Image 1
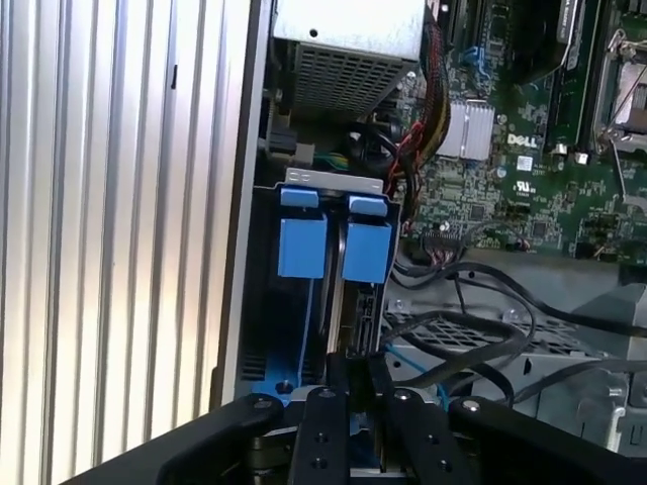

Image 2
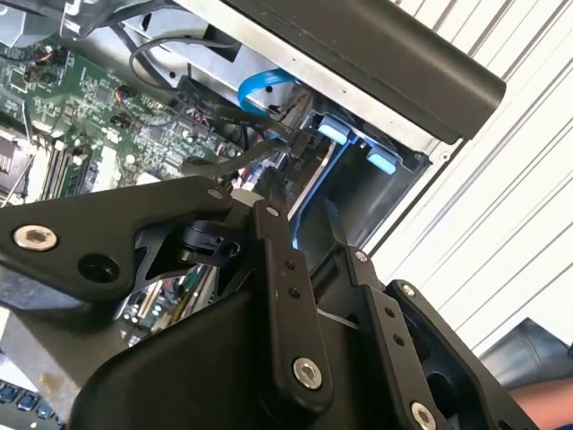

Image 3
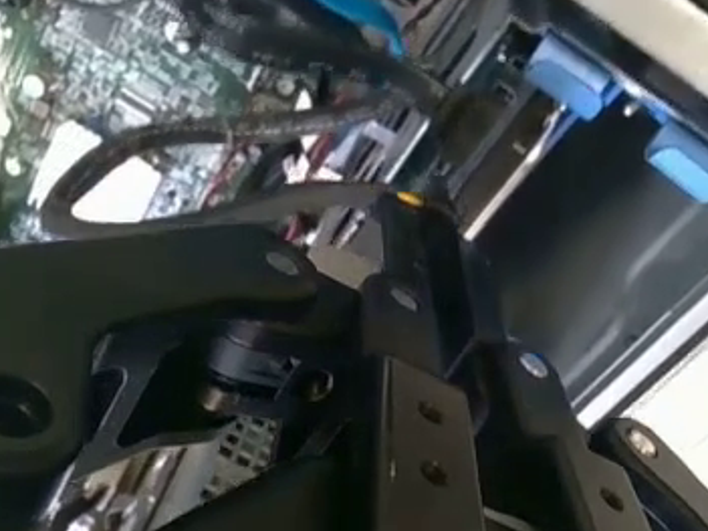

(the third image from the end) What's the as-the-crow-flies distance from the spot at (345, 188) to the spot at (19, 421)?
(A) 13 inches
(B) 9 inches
A
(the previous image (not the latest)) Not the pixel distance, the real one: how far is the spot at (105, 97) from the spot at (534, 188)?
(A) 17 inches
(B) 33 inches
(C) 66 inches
A
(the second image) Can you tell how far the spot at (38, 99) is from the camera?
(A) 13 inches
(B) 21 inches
A
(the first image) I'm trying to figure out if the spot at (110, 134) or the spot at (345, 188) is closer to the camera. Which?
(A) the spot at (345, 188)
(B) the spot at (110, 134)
A
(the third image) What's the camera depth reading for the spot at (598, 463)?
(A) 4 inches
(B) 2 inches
A
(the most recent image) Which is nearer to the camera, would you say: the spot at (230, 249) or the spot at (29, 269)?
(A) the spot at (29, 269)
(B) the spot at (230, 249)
A
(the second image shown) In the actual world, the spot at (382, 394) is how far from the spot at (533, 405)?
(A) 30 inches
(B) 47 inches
A
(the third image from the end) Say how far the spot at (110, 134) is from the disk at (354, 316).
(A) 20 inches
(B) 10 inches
B
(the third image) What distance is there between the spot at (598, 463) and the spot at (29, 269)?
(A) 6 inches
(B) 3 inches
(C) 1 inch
B
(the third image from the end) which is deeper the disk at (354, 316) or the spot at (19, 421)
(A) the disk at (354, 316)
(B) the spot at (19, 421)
B
